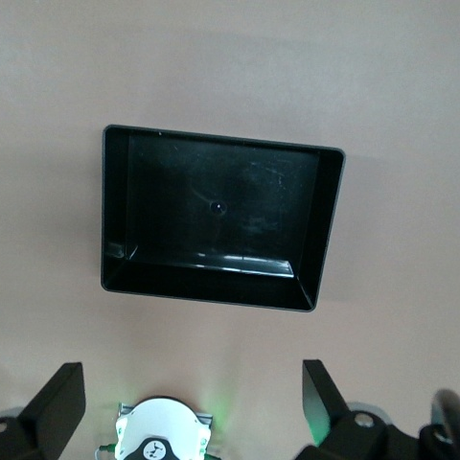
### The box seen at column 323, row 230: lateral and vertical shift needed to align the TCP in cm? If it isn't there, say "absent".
Right by 16.7cm and up by 1.8cm

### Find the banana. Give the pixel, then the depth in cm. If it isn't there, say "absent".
absent

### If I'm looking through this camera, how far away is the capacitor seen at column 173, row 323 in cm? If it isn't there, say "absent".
absent

